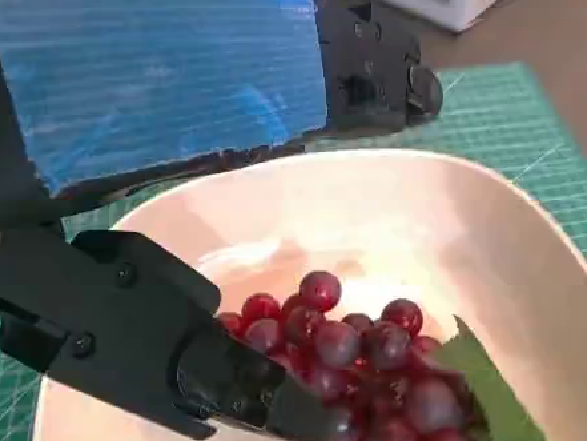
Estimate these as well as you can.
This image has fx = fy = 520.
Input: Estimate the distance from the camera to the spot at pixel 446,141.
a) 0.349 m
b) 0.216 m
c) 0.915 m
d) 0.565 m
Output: a
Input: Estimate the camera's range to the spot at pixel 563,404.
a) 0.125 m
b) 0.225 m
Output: b
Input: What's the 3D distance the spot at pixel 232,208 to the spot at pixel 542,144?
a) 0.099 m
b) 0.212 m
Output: b
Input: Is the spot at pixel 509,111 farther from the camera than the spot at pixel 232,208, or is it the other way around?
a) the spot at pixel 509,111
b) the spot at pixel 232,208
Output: a
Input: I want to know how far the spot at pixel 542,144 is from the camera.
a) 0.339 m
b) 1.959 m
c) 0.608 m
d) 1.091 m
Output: a
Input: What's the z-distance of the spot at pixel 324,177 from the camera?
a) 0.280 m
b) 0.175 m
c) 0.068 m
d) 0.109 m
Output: a
